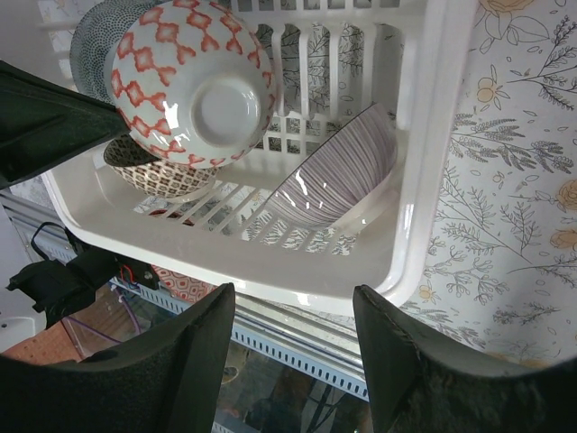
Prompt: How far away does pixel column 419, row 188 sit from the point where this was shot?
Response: ~16.2 cm

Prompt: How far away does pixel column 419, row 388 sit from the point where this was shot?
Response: ~7.0 cm

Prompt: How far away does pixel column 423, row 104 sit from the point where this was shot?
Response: ~14.2 cm

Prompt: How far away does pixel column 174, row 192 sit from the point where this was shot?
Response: ~30.8 cm

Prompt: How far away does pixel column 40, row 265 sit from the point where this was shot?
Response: ~50.2 cm

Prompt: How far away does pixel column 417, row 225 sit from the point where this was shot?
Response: ~17.3 cm

